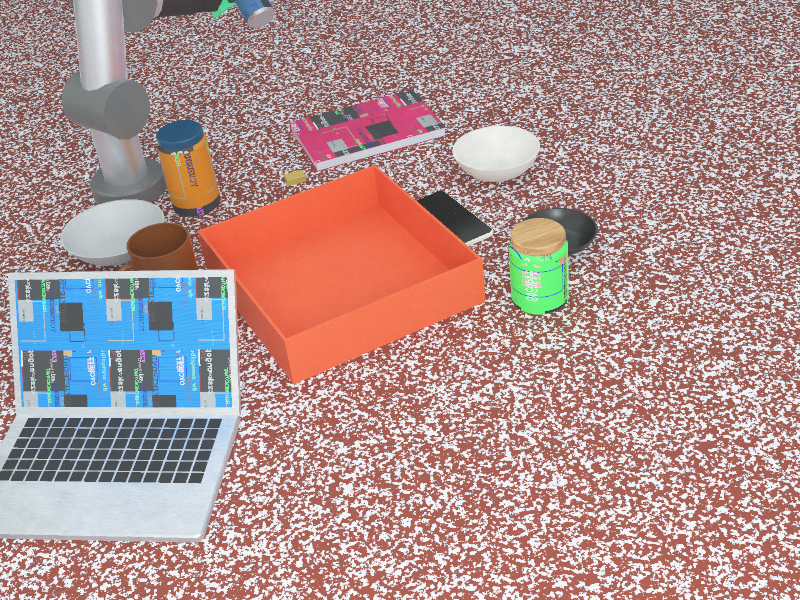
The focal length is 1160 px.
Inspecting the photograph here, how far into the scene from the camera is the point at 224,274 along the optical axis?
1475 millimetres

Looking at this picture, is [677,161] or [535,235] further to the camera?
[677,161]

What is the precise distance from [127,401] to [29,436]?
13.1 centimetres

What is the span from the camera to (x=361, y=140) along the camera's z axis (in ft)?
6.588

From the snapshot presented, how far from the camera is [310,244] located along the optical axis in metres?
1.797

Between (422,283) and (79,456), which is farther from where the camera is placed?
(422,283)

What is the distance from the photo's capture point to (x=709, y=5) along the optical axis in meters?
2.335

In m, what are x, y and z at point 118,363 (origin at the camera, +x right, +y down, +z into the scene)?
(-0.365, 0.082, 1.507)

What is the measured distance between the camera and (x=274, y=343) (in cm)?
155.5

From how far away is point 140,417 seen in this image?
1.505 metres

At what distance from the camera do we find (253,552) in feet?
4.336

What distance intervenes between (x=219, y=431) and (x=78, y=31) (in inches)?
28.48

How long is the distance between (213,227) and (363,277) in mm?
237

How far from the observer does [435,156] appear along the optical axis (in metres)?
1.975

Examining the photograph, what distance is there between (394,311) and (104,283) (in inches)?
15.03

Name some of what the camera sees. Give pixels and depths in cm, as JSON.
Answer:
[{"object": "bin", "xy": [342, 270], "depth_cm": 173.4}, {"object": "phone", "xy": [456, 217], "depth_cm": 180.6}]

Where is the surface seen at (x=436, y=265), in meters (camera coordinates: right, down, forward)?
(0.054, -0.051, 1.720)

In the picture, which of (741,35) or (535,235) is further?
(741,35)
